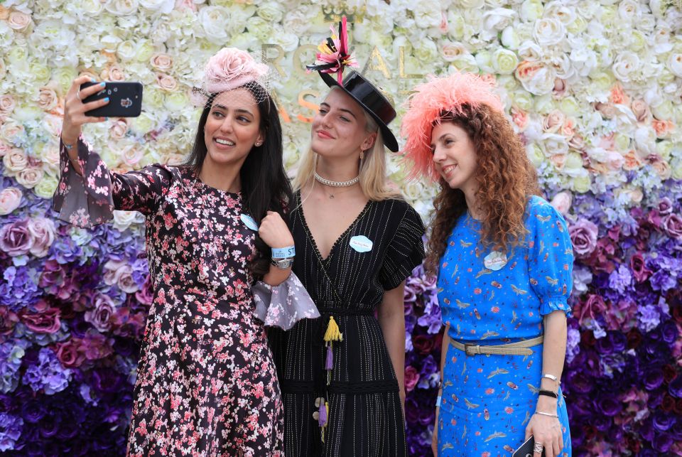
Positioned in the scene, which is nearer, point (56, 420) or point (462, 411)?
point (462, 411)

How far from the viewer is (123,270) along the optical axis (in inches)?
148

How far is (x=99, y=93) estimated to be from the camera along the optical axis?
2307 millimetres

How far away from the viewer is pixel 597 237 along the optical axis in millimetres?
4430

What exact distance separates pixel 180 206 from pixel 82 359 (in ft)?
4.57

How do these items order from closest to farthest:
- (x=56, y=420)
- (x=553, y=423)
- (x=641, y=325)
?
1. (x=553, y=423)
2. (x=56, y=420)
3. (x=641, y=325)

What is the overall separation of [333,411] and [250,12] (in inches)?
89.6

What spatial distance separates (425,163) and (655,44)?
8.04 feet

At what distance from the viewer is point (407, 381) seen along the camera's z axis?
4020 mm

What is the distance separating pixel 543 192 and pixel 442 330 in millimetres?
1035

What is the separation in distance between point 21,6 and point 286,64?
1.37m

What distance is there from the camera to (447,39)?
4406 mm

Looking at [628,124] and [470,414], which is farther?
[628,124]

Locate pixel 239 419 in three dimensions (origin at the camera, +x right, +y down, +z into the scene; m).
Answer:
(-0.36, 0.67, 2.68)

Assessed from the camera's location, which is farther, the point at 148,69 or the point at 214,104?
the point at 148,69

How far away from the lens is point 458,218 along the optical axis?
9.90 ft

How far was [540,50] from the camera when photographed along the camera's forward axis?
4422mm

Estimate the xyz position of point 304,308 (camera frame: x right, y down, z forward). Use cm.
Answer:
(-14, 30, 287)

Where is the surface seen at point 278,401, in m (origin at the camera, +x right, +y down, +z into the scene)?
(-0.23, 0.64, 2.80)

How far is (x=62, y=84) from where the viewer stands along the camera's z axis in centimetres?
388

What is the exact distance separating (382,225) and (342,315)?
42cm

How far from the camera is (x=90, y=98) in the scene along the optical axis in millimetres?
2297

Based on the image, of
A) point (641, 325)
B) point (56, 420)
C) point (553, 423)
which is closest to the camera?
point (553, 423)
